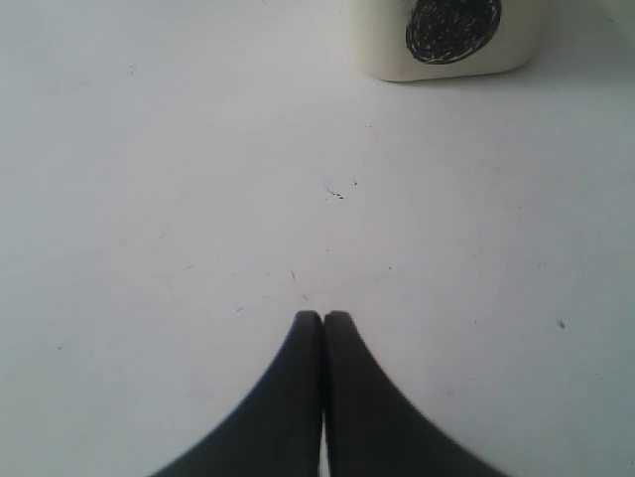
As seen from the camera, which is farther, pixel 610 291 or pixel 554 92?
pixel 554 92

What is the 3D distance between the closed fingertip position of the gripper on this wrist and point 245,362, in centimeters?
13.6

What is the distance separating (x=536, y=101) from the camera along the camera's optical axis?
38.1 centimetres

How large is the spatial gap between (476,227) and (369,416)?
0.790ft

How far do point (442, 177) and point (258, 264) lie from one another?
137 mm

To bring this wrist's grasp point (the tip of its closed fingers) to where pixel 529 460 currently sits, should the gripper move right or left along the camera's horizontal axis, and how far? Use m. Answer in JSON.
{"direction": "right", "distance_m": 0.087}

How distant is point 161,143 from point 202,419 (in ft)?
0.73

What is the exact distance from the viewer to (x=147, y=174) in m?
0.35

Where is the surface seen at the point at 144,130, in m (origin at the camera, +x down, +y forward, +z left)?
(-0.068, 0.392, 0.137)

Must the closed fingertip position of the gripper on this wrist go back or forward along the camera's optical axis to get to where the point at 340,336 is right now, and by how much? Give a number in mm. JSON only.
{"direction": "back", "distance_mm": 19}

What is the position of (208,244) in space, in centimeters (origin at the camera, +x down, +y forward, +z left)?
(1.8, 30.1, 6.6)

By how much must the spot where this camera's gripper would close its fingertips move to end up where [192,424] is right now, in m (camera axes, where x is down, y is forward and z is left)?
(0.063, 0.105, 0.058)

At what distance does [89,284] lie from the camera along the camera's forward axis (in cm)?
28.5

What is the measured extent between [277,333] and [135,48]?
0.37m

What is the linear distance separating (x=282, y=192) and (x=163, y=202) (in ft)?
0.27

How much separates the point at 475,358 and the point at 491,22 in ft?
0.82

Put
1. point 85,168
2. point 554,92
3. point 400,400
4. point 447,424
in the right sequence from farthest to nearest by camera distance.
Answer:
point 554,92
point 85,168
point 447,424
point 400,400

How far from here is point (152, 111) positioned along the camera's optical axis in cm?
41.0

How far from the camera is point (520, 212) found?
30.2 cm

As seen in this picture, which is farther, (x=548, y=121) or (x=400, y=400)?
(x=548, y=121)

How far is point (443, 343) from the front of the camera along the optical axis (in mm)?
243

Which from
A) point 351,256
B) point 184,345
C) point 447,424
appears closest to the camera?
point 447,424

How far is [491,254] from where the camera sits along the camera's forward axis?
0.28 m

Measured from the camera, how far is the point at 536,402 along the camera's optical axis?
22.0cm

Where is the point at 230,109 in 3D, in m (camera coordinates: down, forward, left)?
(-0.088, 0.404, 0.070)

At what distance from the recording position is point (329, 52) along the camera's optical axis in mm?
460

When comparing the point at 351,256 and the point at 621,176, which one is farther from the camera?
the point at 621,176
